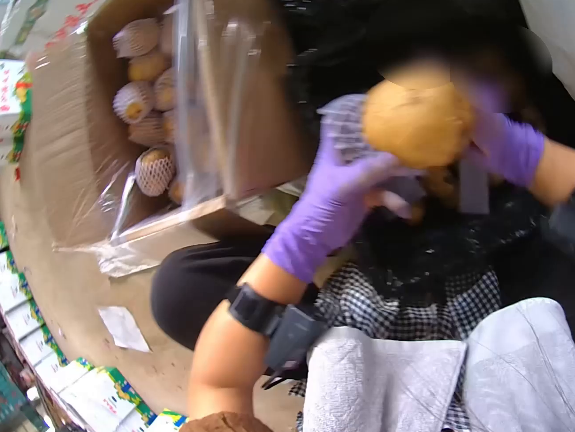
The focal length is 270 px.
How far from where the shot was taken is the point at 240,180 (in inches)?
12.39

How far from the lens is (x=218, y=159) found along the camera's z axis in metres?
0.306

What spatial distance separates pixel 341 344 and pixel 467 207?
345 millimetres

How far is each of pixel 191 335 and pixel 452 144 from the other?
32.4cm

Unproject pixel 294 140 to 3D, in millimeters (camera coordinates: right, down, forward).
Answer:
(8, -99, 347)

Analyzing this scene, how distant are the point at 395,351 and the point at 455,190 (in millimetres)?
327

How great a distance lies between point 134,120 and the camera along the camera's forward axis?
41.7 cm

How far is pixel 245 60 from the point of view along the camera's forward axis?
29.8cm

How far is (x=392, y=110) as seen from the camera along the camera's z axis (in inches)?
6.90

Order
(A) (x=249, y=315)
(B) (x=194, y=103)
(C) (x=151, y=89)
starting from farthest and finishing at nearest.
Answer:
(C) (x=151, y=89) > (B) (x=194, y=103) > (A) (x=249, y=315)

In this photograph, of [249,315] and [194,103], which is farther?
[194,103]

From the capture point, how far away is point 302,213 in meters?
0.237

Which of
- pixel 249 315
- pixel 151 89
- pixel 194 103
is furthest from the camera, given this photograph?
pixel 151 89

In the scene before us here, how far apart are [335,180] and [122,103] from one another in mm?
414

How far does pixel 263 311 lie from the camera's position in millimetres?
238

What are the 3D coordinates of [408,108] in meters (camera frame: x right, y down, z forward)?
(0.083, -0.075, 0.166)

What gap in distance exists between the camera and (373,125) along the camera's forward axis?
19.6 cm

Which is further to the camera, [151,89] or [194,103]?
[151,89]

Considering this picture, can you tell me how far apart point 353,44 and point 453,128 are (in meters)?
0.214

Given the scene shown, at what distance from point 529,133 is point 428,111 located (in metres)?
0.123

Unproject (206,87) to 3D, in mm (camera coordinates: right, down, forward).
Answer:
(-100, -151, 289)

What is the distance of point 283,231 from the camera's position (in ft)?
0.812
